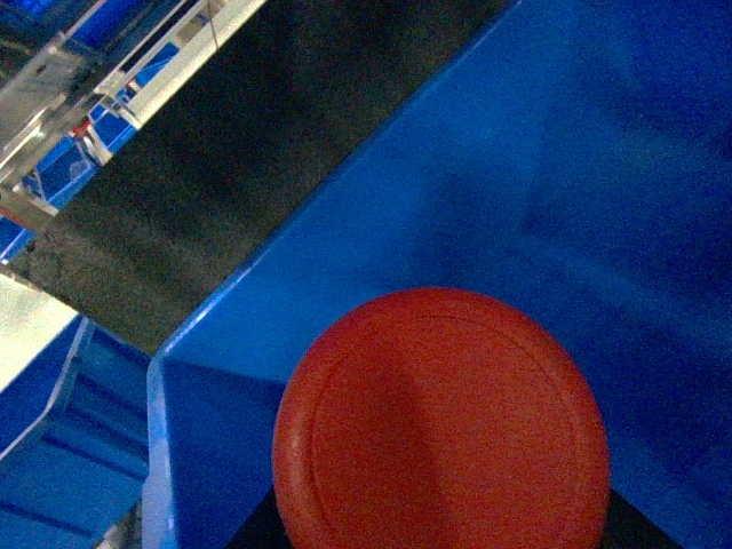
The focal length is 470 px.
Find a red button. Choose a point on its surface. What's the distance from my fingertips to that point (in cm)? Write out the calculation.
Where the fingertips would meet: at (417, 389), depth ≈ 10.0 cm
Red button: at (440, 418), depth ≈ 6.4 cm
Ahead = object depth - fingertip depth = 6.4 - 10.0 = -3.6 cm
Right of the fingertips ≈ 0.0 cm
Down from the fingertips ≈ -0.4 cm
Straight-line distance = sqrt(ahead^2 + right^2 + down^2) = sqrt((-3.6)^2 + 0.0^2 + (-0.4)^2) = 3.6 cm
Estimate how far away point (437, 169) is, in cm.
33.4
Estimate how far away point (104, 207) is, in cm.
30.4
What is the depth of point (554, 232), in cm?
39.7
